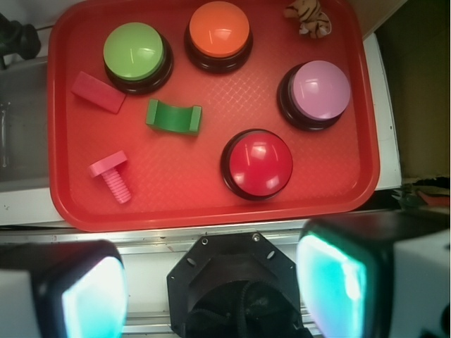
To grasp the green arch block at pixel (x=174, y=116), the gripper must open about 3.0 cm.
The red wedge at pixel (x=97, y=92) measures 2.7 cm across.
The toy tiger at pixel (x=309, y=17) and the green arch block at pixel (x=174, y=116) are 20.9 cm apart.
Along its longest axis, the green arch block at pixel (x=174, y=116) measures 5.9 cm.
Measured point to point, the red button at pixel (x=258, y=162) and the red tray at pixel (x=212, y=204) are 7.7 cm apart.
